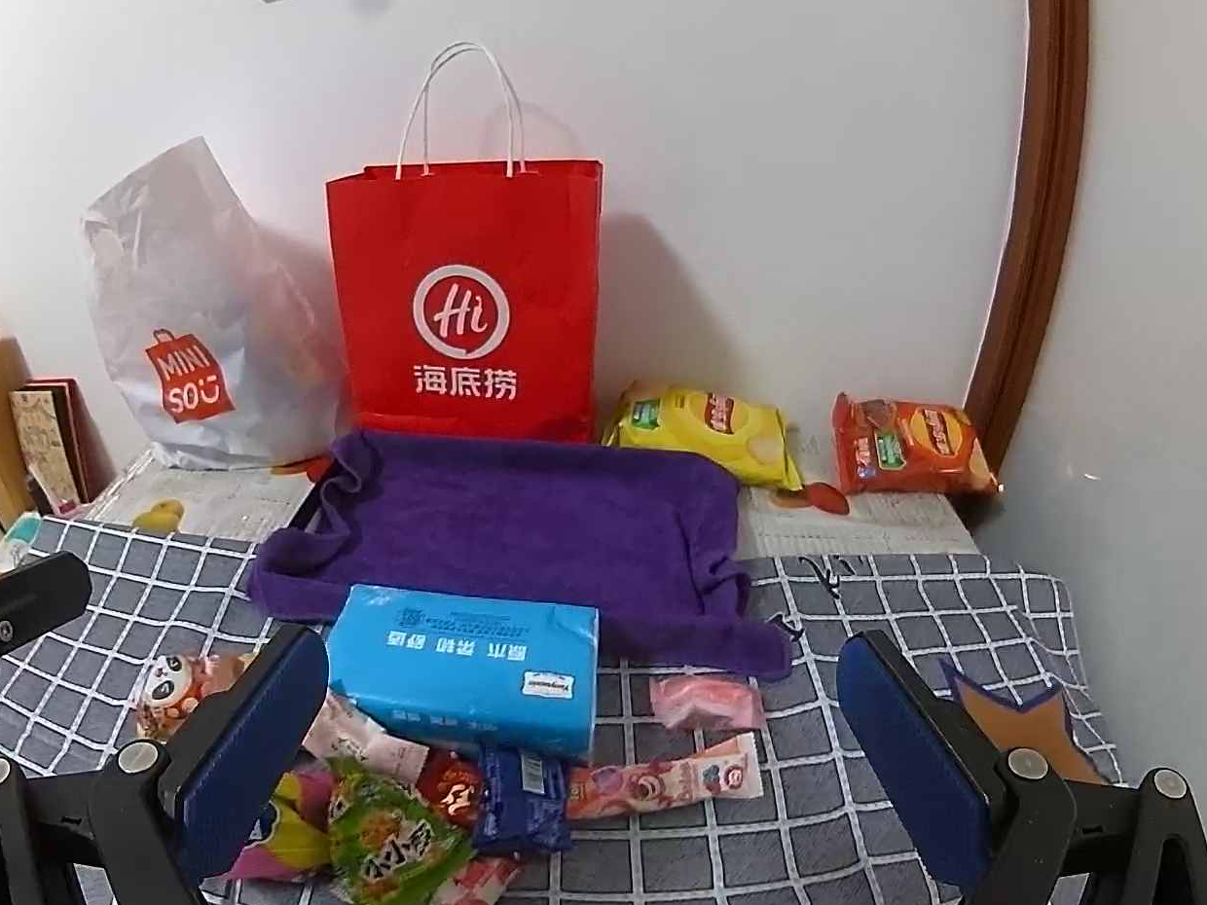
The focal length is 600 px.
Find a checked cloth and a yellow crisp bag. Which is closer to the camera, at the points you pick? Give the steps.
Checked cloth: at (766, 896), depth ≈ 23.8 cm
Yellow crisp bag: at (703, 430), depth ≈ 55.5 cm
Comparison: 23.8 < 55.5
Closer to the camera: checked cloth
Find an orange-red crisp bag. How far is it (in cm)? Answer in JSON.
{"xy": [911, 443], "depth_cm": 55.5}
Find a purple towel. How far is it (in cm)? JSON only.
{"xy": [524, 527], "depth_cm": 48.5}
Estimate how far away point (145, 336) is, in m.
0.447
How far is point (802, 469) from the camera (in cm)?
58.5
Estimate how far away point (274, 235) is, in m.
0.558
